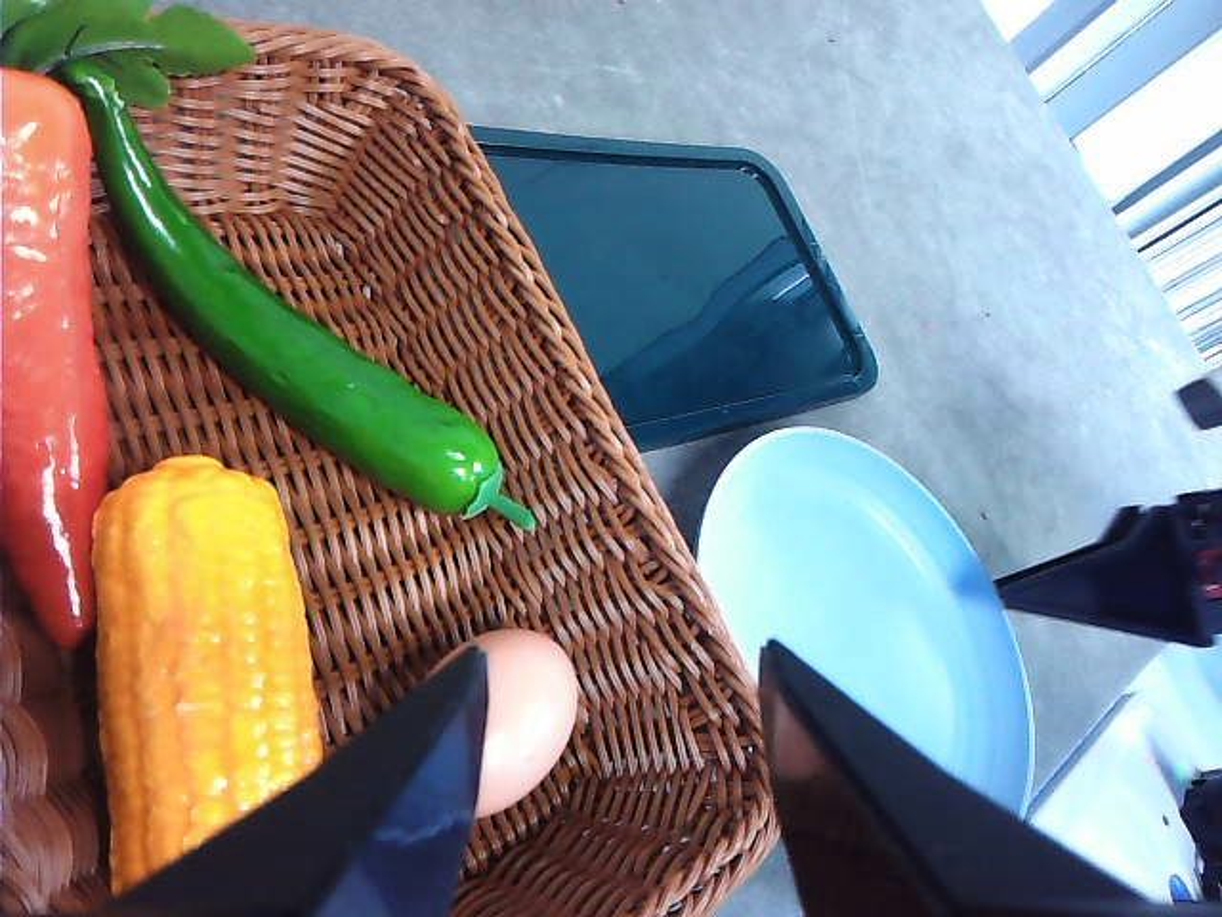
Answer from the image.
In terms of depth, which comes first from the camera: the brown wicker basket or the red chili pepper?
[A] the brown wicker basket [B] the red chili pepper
B
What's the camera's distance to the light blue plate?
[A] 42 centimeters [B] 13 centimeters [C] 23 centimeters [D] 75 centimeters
A
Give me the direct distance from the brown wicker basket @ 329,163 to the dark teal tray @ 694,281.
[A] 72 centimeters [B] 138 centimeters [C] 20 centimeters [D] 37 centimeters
C
